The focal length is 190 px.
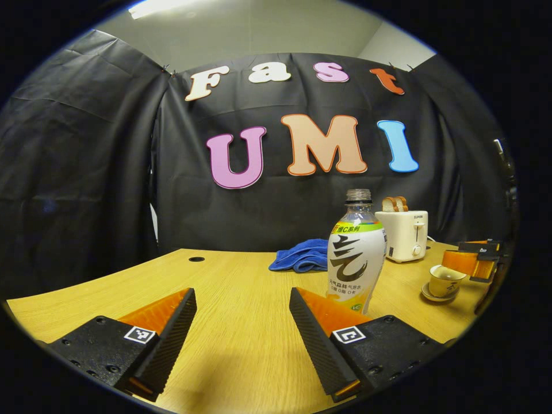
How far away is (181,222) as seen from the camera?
2.867 feet

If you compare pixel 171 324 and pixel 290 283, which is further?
pixel 290 283

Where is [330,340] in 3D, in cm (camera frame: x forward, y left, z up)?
(7.0, -3.3, -7.8)

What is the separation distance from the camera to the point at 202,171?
35.44 inches

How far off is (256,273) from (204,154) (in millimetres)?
749

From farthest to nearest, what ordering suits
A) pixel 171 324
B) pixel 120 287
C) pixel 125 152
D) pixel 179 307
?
pixel 125 152 > pixel 120 287 > pixel 179 307 > pixel 171 324

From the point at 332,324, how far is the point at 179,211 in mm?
957

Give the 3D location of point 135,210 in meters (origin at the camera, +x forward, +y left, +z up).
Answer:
(0.728, 0.694, -0.015)

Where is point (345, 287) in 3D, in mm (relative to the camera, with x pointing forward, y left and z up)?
(176, -80, -99)

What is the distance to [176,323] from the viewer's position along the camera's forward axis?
0.253 ft

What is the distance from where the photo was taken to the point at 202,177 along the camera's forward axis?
2.954 feet

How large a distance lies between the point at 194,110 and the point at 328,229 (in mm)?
1090

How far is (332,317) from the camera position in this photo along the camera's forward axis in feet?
0.315

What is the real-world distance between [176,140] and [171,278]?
2.857ft

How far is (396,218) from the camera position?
511 millimetres

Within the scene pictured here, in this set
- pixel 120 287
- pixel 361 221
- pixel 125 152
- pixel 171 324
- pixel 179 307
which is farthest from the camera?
pixel 125 152

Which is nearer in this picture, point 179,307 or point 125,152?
point 179,307

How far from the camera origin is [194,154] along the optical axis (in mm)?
901

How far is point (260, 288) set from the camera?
385 mm

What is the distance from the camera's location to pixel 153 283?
35.1 cm

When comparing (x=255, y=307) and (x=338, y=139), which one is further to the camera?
(x=338, y=139)

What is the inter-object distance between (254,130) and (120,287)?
36.26 inches

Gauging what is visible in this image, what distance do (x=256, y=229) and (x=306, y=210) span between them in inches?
9.91
